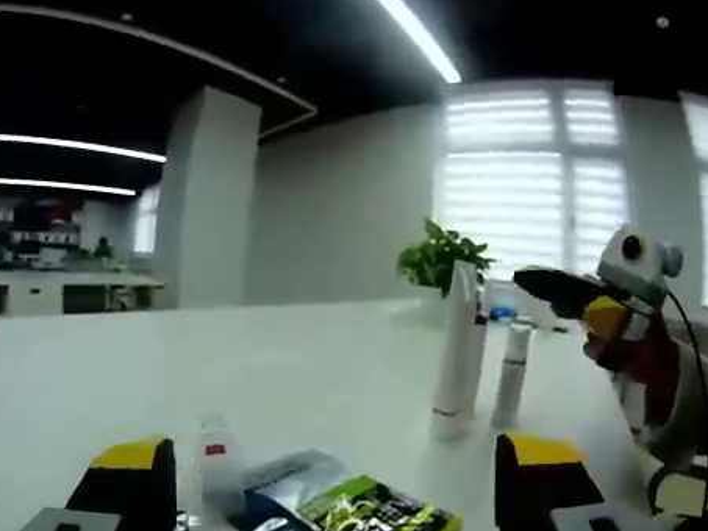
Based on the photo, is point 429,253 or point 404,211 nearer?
point 429,253

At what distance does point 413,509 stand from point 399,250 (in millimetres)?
2861

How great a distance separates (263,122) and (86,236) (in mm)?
3524

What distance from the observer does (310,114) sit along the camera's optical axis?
3466 mm

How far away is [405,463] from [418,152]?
302.5cm

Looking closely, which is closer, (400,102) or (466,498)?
(466,498)

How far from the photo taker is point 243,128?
9.819 feet

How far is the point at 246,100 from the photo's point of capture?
9.786 ft

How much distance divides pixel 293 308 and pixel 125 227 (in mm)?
5132

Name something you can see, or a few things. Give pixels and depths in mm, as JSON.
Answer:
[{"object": "white worktop", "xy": [96, 366], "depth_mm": 382}]

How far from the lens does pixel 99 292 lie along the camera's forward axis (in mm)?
2397

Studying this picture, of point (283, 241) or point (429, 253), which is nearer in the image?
point (429, 253)

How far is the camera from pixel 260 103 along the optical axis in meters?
3.117

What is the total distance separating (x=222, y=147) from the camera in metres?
2.841

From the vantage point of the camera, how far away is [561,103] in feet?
7.295

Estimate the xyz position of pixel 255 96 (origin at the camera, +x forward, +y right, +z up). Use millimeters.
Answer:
(3047, -989, 1797)

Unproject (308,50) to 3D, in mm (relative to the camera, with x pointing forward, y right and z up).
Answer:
(2501, -362, 1932)

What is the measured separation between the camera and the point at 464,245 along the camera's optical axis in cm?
126.1
